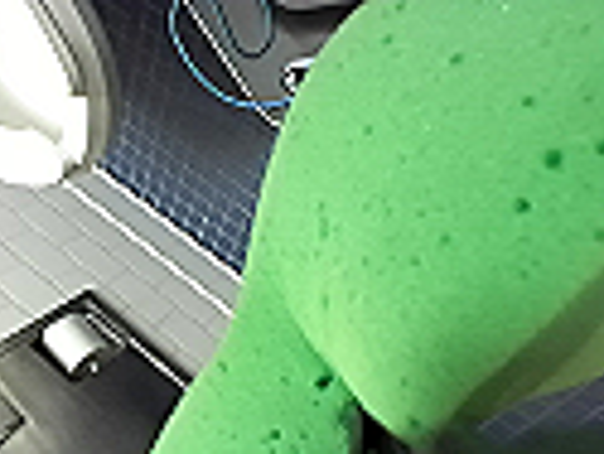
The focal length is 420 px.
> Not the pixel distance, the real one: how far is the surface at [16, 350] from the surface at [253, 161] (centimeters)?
58.7cm
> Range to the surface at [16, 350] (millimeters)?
811mm
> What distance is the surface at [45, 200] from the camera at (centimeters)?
106.9cm
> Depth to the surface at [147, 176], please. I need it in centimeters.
111.8cm
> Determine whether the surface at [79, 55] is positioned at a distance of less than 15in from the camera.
Nope
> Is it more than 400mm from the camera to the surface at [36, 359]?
Yep
